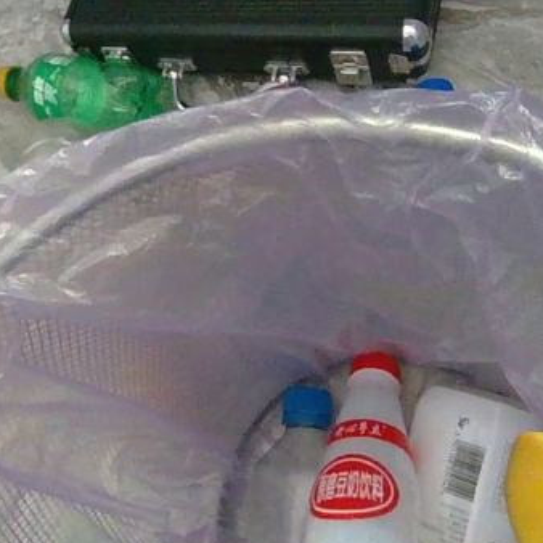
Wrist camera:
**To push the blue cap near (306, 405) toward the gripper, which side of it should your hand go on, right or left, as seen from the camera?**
right

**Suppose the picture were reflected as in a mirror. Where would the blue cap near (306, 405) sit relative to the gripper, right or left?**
left

